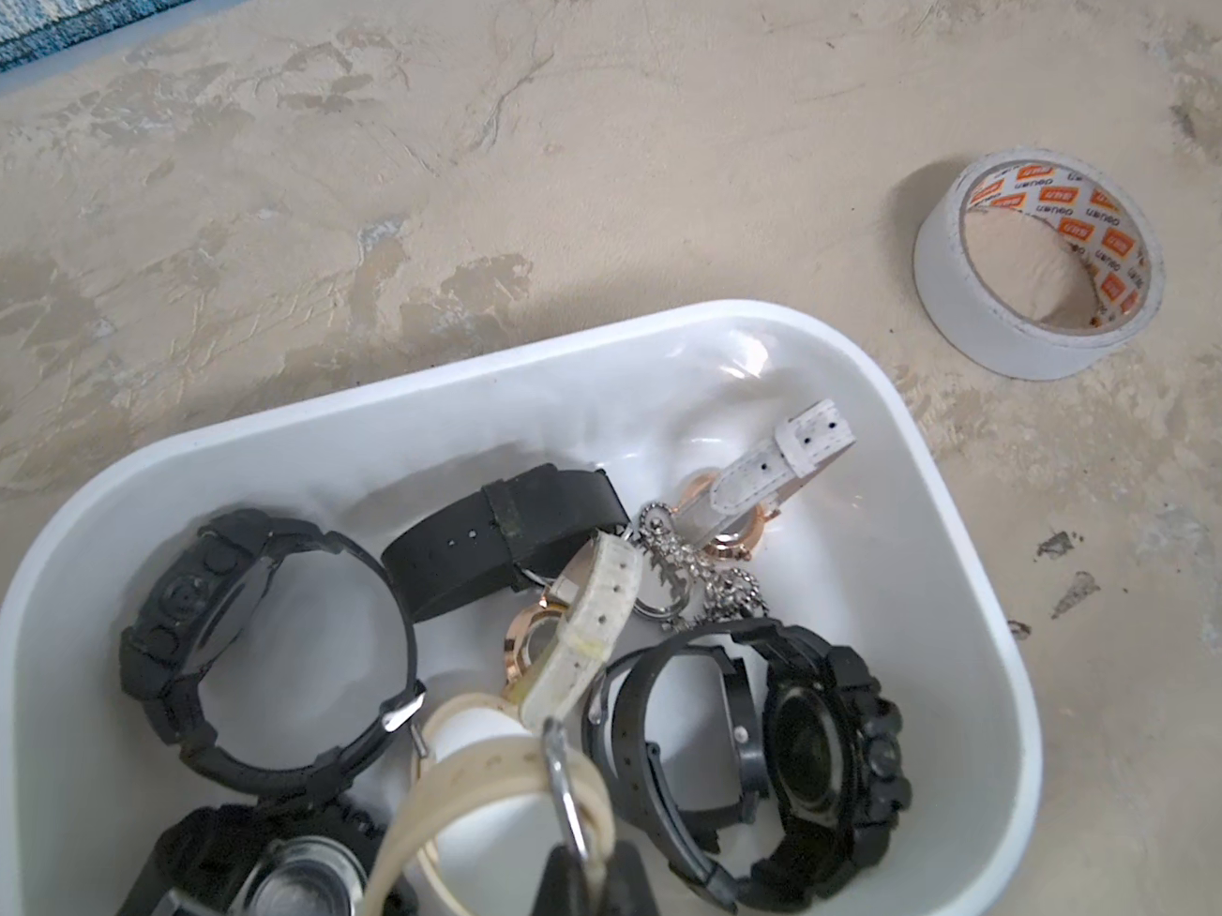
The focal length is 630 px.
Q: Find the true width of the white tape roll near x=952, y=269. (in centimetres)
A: 9.3 centimetres
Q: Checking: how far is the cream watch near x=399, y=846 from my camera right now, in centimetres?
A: 10.0 centimetres
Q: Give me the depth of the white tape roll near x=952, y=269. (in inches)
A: 9.7 inches
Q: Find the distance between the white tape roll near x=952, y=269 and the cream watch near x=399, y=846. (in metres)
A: 0.265 metres
